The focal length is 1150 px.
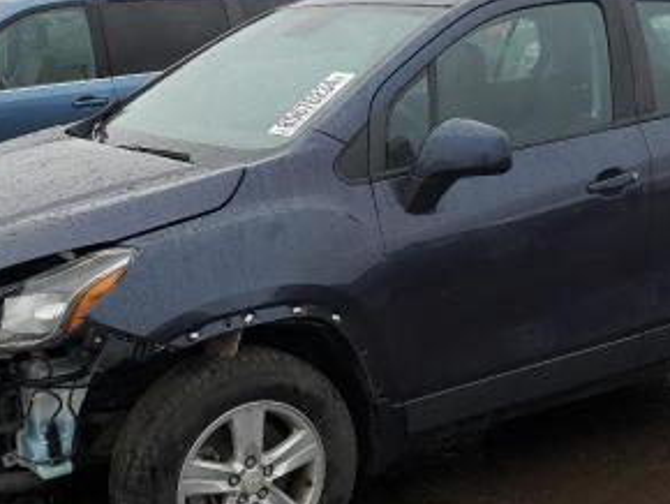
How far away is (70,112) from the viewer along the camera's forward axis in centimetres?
764

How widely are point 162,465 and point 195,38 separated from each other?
5499 millimetres

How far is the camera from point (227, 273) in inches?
128

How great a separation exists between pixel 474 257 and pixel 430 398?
476mm

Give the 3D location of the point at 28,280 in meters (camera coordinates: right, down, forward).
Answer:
(-0.84, 0.08, 3.16)

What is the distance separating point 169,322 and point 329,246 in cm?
55

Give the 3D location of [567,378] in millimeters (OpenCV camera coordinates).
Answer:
(815, 442, 3998)

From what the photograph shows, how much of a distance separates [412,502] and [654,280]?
46.9 inches

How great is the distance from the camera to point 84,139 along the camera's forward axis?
436 cm

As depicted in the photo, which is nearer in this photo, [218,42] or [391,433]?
[391,433]

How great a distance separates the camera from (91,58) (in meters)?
7.87

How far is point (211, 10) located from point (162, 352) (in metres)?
5.57

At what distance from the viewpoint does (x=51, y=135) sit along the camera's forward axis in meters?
4.59

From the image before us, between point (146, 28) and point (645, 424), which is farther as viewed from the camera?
point (146, 28)

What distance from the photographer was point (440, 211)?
3.63 meters

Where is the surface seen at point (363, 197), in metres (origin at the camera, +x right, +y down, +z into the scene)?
(0.09, -0.17, 3.53)

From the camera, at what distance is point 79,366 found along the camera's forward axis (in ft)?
10.2

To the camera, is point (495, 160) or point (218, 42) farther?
point (218, 42)

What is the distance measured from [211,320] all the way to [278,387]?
0.97 ft

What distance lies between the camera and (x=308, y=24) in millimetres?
4409

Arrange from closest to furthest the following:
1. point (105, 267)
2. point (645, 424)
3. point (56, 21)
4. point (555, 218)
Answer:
point (105, 267)
point (555, 218)
point (645, 424)
point (56, 21)

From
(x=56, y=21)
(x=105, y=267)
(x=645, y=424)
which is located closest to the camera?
(x=105, y=267)

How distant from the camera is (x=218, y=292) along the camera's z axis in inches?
127
